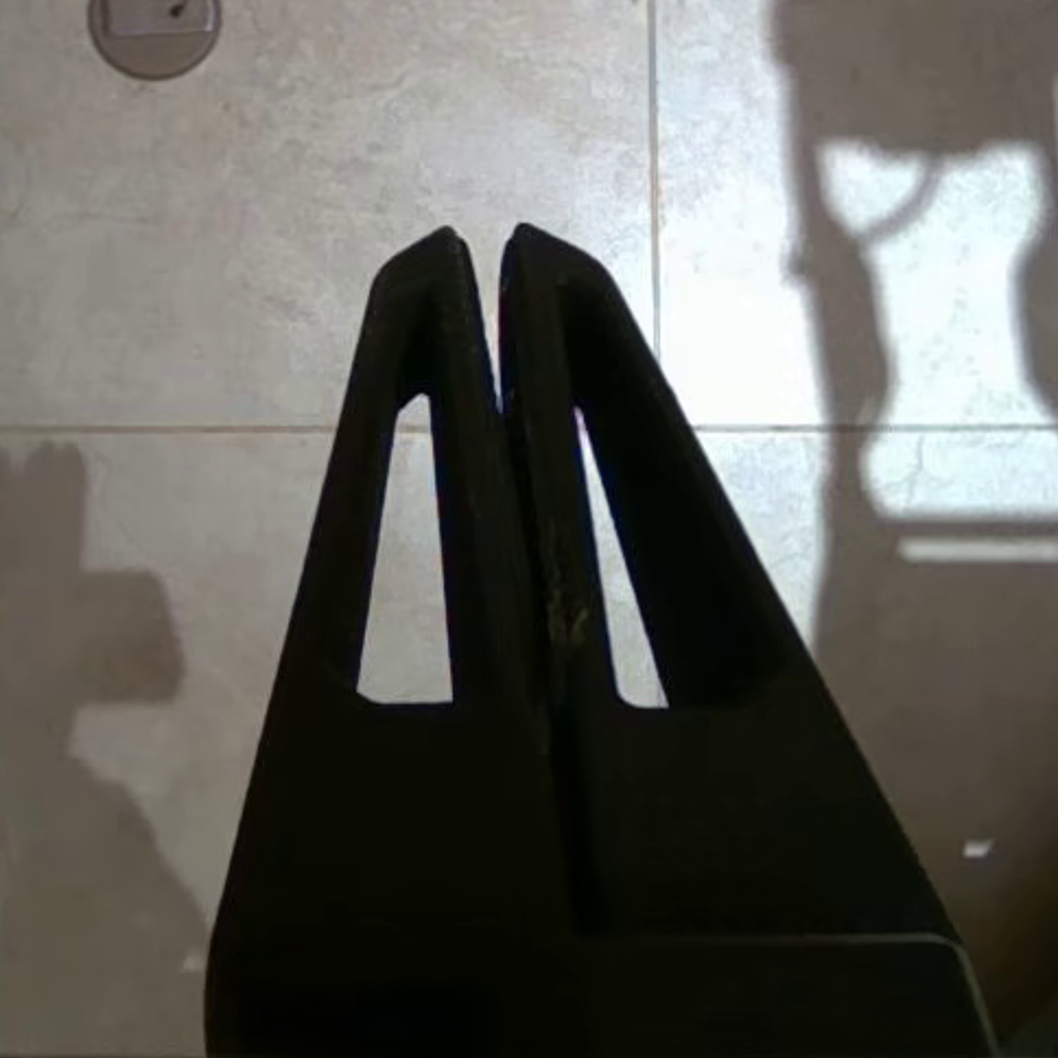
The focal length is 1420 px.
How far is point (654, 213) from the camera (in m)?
0.625
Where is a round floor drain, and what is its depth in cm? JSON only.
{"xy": [149, 5], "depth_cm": 62.9}
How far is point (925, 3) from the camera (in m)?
0.631
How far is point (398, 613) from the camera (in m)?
0.628
